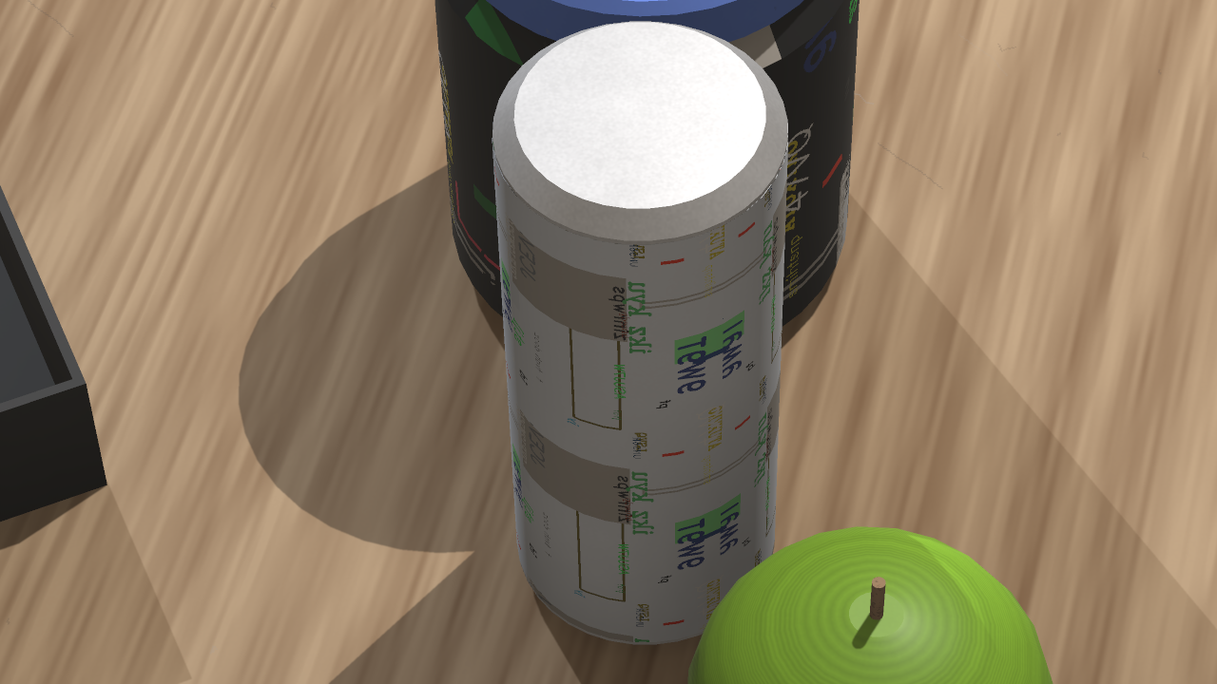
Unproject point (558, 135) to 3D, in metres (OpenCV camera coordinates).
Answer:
(-0.009, -0.037, 0.642)

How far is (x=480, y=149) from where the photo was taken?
29.25 inches

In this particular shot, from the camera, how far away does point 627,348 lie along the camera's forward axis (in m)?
0.655

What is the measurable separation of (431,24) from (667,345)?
0.690 ft

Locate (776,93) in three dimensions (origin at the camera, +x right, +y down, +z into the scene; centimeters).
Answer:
(3.0, -4.5, 65.2)

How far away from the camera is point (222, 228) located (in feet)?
2.645

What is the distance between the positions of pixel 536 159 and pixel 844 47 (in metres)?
0.115

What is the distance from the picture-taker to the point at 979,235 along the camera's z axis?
0.801 metres

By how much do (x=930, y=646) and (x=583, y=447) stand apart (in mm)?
77

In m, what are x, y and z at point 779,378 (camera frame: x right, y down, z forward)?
(0.033, 0.007, 0.698)

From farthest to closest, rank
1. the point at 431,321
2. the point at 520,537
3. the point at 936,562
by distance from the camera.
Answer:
the point at 431,321
the point at 520,537
the point at 936,562

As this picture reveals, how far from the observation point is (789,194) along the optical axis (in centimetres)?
74.5

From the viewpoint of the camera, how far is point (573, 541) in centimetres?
70.9

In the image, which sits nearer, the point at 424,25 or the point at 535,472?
the point at 535,472

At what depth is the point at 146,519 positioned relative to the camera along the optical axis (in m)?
0.756

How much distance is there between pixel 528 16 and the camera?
2.309ft

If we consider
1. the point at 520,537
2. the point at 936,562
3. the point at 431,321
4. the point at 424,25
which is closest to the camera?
the point at 936,562

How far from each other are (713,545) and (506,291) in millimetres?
74

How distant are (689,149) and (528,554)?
0.404 feet

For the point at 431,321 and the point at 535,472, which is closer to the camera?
the point at 535,472

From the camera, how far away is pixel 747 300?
25.87 inches

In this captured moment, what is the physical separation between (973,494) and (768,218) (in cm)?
13.2
